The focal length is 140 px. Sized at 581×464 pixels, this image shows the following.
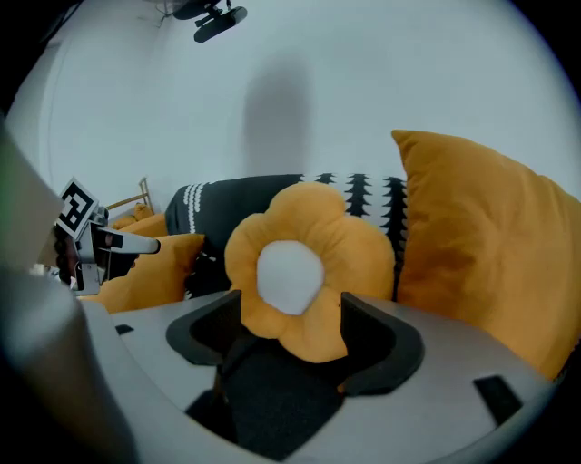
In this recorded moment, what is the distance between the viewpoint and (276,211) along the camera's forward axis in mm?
206

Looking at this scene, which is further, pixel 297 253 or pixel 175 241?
pixel 175 241

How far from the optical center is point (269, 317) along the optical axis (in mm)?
199

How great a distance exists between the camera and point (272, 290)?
204 millimetres

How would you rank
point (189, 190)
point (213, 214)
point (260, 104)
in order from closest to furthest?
point (260, 104) < point (213, 214) < point (189, 190)

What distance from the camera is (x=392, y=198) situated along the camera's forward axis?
193 mm

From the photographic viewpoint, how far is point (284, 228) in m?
0.205

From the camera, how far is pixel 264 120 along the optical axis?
30.9 centimetres

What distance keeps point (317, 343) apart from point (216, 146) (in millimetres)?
619

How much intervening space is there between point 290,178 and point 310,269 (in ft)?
0.672

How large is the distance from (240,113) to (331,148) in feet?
1.014

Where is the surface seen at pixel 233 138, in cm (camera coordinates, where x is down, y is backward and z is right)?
(-29.1, -37.8, -18.8)

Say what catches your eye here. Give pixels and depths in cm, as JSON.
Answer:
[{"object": "flower cushion", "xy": [300, 267], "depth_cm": 18.7}]

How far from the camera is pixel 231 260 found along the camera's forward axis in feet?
0.791

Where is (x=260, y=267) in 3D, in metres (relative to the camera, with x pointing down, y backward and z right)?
(0.065, -0.217, -0.052)

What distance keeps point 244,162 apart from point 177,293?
1.352 feet

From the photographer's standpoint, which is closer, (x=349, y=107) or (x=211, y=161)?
(x=349, y=107)

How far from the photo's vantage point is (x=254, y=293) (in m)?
0.218
